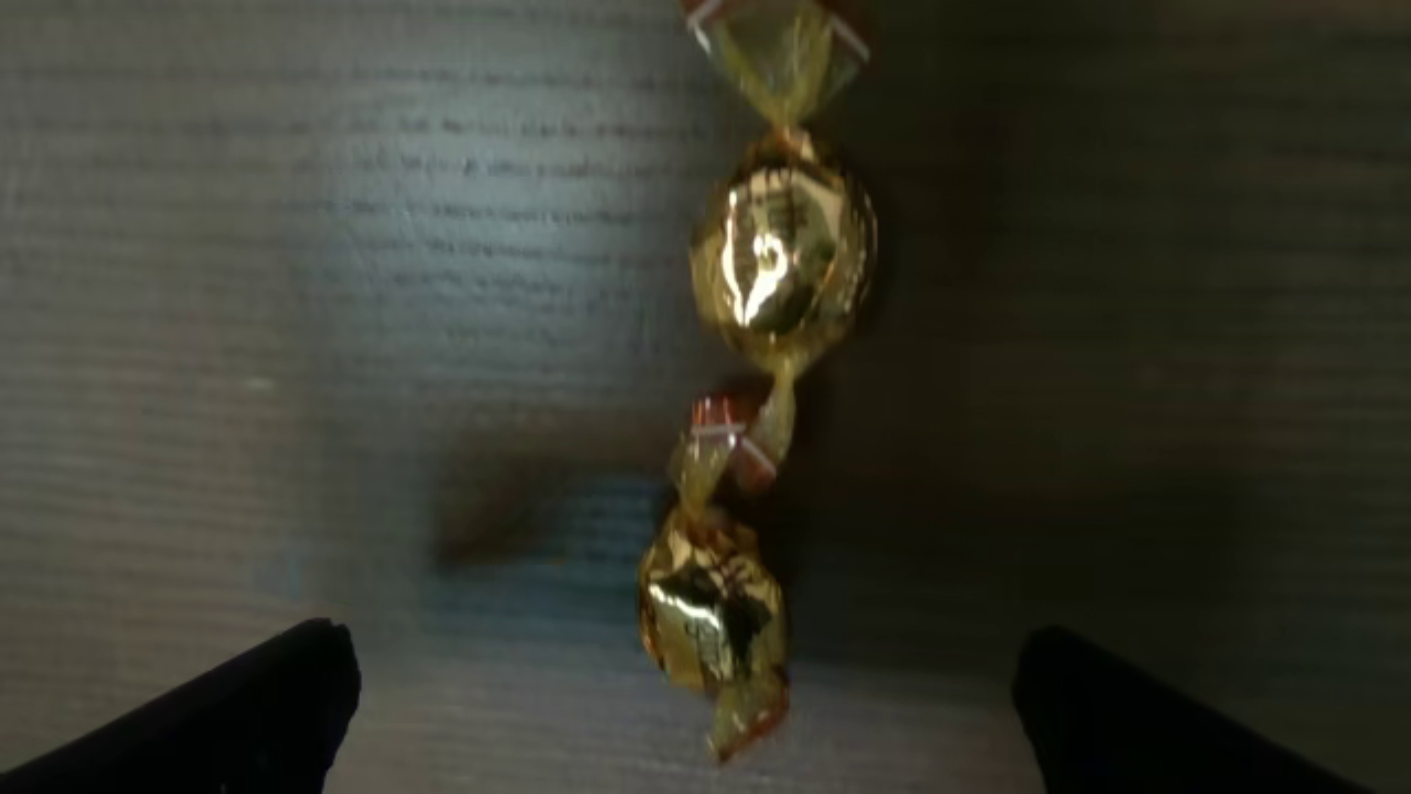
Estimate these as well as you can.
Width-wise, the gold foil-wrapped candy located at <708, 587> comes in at 1.9 centimetres.
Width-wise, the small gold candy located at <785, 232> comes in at 2.4 centimetres.
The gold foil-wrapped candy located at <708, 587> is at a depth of 9.6 centimetres.
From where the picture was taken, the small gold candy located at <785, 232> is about 8.4 centimetres away.
